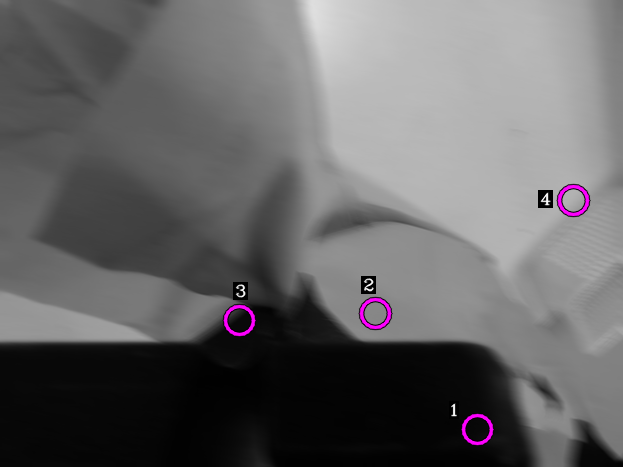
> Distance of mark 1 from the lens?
3.0 cm.
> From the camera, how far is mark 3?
9.5 cm.
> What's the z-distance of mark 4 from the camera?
63.4 cm.
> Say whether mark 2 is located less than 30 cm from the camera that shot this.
Nope.
